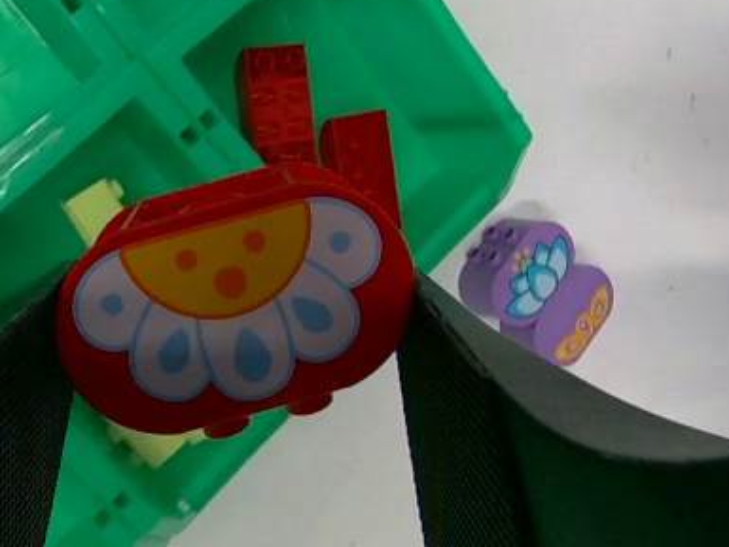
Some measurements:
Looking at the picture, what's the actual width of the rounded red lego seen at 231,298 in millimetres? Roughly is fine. Roughly 41 millimeters.
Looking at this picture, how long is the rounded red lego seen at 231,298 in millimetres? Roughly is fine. 62 millimeters end to end.
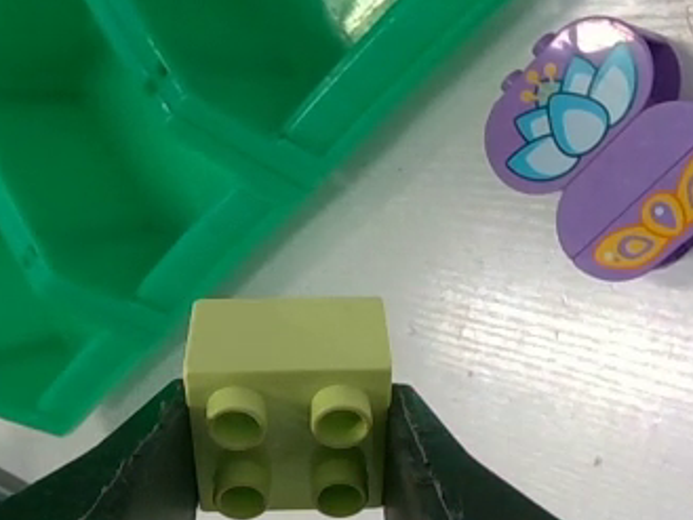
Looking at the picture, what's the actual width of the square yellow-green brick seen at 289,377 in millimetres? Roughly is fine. Roughly 31 millimeters.
